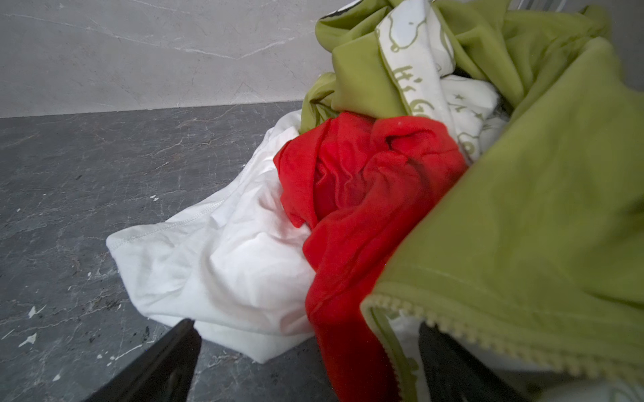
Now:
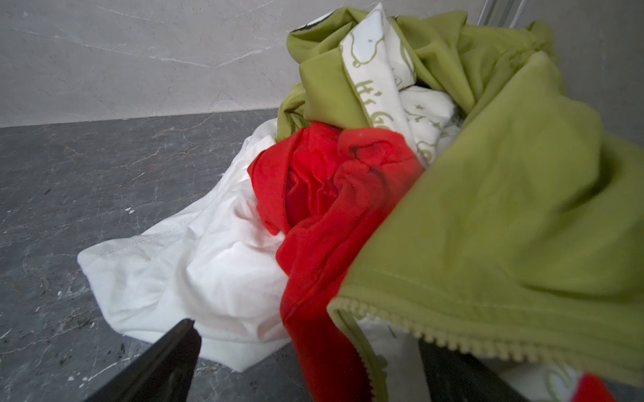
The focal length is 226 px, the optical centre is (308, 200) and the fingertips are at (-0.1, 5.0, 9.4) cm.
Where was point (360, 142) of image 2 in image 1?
[399, 131]
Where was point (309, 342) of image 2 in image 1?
[334, 338]
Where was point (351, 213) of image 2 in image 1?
[385, 206]
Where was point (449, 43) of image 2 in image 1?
[495, 28]
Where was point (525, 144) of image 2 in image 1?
[588, 136]
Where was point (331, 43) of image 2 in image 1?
[364, 28]
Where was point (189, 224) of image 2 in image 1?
[211, 213]
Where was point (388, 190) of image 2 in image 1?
[427, 183]
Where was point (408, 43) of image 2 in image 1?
[448, 28]
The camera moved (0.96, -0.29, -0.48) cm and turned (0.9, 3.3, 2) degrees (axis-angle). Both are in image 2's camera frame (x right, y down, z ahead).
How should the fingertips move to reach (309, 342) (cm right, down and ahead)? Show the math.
Match in image 1: (334, 338)
Lens distortion: small
With the camera's turn undone = (334, 338) rotated by (-0.9, -3.3, -2) degrees = (326, 341)
Disparity in x = 326 − 309 = 17 px
Pixels from centre = 326 − 308 = 18 px
Depth = (focal length × move right − pixels from centre × move ahead) ÷ disparity = (226 × 0.96 − 18 × (-0.48)) ÷ 17 = (216.96 − (-8.64)) ÷ 17 = 225.6 ÷ 17 = 13.3 cm
Right of the camera ≈ 0.1 cm
Down from the camera ≈ 7.8 cm
Offset = (right, down, depth) − fingertips = (0.1, 7.8, 13.3) − (-0.1, 5.0, 9.4) = (0.2, 2.8, 3.9) cm
Between the fingers? no
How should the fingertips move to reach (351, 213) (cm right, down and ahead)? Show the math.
Match in image 1: (385, 206)
Lens distortion: small
With the camera's turn undone = (385, 206) rotated by (-0.9, -3.3, -2) degrees = (371, 207)
Disparity in x = 371 − 351 = 20 px
Pixels from centre = 371 − 308 = 63 px
Depth = (focal length × move right − pixels from centre × move ahead) ÷ disparity = (226 × 0.96 − 63 × (-0.48)) ÷ 20 = (216.96 − (-30.24)) ÷ 20 = 247.2 ÷ 20 = 12.4 cm
Right of the camera = (x − centre x) × depth ÷ focal length = (351 − 308) × 12.4 ÷ 226 = 2.4 cm
Down from the camera = (y − centre y) × depth ÷ focal length = (213 − 200) × 12.4 ÷ 226 = 0.7 cm
Offset = (right, down, depth) − fingertips = (2.4, 0.7, 12.4) − (-0.1, 5.0, 9.4) = (2.5, -4.3, 3.0) cm
Between the fingers? no
